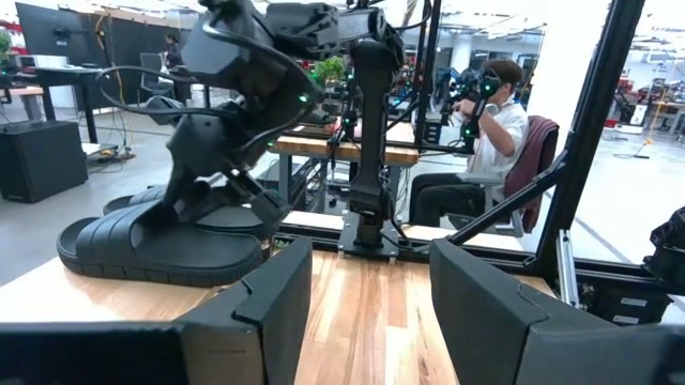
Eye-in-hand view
Between the point at [335, 123] and the point at [358, 180], the one more in the foreground is the point at [358, 180].
Between the point at [107, 119] and the point at [113, 141], the one more in the foreground is the point at [113, 141].
Between the seated person seen at [495, 128] and the point at [29, 127], the one more in the foreground is the seated person seen at [495, 128].
